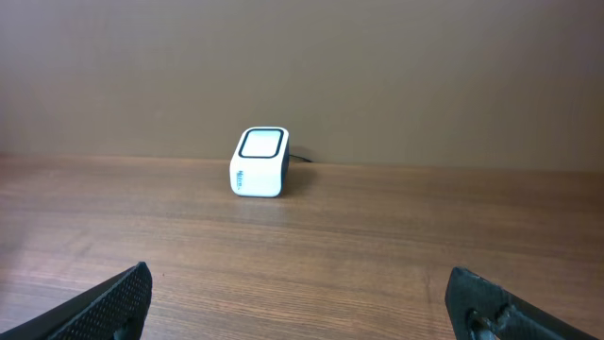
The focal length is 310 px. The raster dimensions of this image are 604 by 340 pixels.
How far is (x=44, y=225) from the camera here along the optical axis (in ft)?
1.588

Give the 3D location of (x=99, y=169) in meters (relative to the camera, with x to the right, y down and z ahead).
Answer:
(-0.443, 0.001, 0.675)

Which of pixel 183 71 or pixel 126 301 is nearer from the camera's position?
pixel 126 301

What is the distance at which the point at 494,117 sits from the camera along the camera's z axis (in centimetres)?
54.8

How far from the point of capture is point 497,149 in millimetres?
571

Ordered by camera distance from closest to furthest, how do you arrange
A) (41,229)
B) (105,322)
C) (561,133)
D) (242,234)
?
(105,322), (242,234), (41,229), (561,133)

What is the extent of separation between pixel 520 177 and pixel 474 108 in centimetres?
15.1

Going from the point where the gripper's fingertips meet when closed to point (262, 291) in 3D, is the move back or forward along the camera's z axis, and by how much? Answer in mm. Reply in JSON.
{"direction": "forward", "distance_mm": 246}

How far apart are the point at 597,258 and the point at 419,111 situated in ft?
1.063

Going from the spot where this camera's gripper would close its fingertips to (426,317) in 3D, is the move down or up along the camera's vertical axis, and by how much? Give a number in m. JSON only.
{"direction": "down", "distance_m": 0.112}

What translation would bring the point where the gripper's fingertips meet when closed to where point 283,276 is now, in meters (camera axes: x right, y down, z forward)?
(-0.018, 0.091, 0.266)

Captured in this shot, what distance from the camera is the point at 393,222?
0.447 metres

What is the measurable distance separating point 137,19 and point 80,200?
1.184 ft

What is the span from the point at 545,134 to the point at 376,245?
1.325 feet

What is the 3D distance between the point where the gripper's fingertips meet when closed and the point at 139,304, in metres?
0.047

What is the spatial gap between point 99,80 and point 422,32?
2.180 ft

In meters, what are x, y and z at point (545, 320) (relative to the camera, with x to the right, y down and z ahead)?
(0.051, 0.031, 0.062)

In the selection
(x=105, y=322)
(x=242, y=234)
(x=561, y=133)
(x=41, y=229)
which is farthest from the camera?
(x=561, y=133)

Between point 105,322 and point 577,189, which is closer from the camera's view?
point 105,322

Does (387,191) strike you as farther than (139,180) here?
No

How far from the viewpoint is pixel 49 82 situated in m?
0.694

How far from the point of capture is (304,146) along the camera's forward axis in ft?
2.105

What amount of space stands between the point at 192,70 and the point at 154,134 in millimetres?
186

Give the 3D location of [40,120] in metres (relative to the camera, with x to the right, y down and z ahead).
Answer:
(-0.635, -0.120, 0.743)

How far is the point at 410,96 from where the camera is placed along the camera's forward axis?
56.0cm

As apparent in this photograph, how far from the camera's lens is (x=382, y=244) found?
404 millimetres

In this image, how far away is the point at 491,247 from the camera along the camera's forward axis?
1.269 ft
